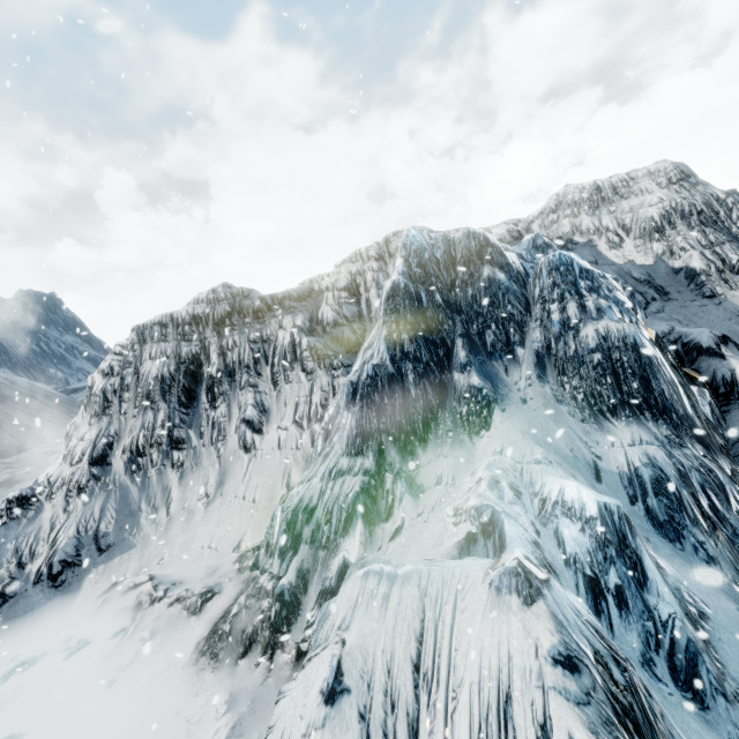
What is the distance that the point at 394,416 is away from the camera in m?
6.15

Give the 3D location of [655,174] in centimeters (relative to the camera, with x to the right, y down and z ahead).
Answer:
(728, -495, 941)

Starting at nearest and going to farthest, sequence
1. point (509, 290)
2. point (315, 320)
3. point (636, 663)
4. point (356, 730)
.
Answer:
point (356, 730) → point (636, 663) → point (509, 290) → point (315, 320)

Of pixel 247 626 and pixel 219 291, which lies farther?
pixel 219 291

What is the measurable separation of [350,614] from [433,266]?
22.9 feet

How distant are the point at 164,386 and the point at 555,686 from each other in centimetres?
942

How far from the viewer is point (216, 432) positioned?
870cm

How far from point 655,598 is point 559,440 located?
2170 millimetres

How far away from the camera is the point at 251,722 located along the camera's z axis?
140 inches

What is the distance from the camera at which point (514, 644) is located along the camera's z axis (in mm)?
2348

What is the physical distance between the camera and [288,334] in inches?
397

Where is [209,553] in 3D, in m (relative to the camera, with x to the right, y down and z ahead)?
(-2.82, 3.24, 6.51)

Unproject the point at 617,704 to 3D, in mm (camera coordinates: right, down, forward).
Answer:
(1417, 1918, 2113)

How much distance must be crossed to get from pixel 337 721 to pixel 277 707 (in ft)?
2.25

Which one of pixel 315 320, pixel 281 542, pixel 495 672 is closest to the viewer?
pixel 495 672

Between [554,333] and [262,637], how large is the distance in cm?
621

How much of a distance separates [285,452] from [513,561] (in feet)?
20.0

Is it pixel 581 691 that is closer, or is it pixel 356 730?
pixel 581 691

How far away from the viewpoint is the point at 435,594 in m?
2.95

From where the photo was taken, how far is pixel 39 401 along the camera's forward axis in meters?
28.5

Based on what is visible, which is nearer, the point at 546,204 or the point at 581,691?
the point at 581,691

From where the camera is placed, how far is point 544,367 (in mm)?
6176

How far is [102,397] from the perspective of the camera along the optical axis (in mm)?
9164
